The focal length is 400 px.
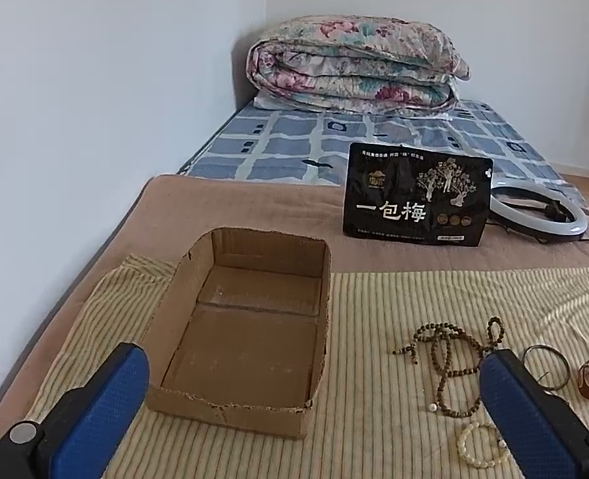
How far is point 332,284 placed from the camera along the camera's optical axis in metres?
0.544

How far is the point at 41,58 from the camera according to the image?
0.405 meters

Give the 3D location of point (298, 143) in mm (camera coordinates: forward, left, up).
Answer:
(1027, -9, 250)

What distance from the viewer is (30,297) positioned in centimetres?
44.3

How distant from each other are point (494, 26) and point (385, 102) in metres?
0.787

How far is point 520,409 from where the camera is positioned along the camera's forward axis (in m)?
0.083

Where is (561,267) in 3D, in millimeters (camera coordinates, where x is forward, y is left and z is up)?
(570, -451, -48)

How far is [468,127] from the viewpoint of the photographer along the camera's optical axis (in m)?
1.260

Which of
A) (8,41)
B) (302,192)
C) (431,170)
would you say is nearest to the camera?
(8,41)

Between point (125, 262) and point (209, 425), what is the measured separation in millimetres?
300

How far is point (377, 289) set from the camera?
53.1 centimetres

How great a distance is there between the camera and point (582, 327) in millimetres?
451

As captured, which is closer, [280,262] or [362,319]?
[362,319]

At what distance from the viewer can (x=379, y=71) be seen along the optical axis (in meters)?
1.216

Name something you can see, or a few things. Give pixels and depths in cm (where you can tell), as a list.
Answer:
- brown bead necklace (452,359)
- dark bangle (546,366)
- empty cardboard box (243,340): 44.9 cm
- black snack bag (416,203): 60.8 cm
- folded quilt (354,66): 122.0 cm
- white bead bracelet (481,447)

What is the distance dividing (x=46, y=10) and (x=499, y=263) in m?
0.760

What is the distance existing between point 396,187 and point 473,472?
1.397 feet

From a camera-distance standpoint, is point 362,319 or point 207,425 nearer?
point 207,425
